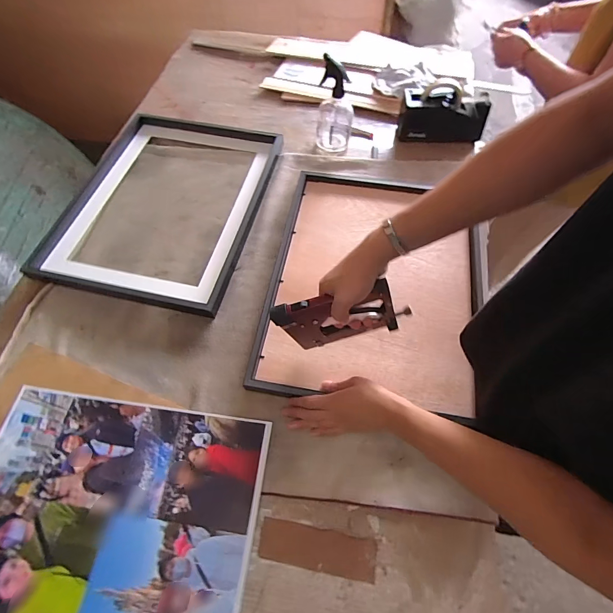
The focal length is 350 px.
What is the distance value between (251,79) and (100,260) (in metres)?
0.717

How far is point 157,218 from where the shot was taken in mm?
744

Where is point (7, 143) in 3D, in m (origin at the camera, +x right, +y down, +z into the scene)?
(-1.083, -0.589, 1.252)

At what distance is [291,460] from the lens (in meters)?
0.523

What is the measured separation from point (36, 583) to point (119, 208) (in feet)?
2.125

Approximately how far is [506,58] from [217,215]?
2.573 ft

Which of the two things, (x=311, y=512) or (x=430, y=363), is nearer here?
(x=311, y=512)

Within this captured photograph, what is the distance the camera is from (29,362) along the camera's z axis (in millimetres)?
589

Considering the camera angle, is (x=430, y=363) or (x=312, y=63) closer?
(x=430, y=363)

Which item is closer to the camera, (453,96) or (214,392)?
(214,392)

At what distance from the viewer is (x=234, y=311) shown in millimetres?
634

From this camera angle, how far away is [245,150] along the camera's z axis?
841 mm

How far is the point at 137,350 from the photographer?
604 mm

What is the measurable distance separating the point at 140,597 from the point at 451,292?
663 mm

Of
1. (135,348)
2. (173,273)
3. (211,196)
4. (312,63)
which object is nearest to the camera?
(135,348)

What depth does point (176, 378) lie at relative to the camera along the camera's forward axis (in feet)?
1.899

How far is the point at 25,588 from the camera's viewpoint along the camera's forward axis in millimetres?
461

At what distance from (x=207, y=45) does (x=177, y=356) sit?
105.3 cm

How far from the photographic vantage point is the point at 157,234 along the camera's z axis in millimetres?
726

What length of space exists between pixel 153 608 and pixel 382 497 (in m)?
0.330

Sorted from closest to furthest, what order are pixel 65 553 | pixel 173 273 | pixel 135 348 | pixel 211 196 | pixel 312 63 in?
pixel 65 553 → pixel 135 348 → pixel 173 273 → pixel 211 196 → pixel 312 63

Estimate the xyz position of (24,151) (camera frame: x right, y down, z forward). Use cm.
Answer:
(-106.1, -58.2, 130.1)

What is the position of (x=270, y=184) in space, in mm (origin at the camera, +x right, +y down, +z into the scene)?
(-81, -278, 788)
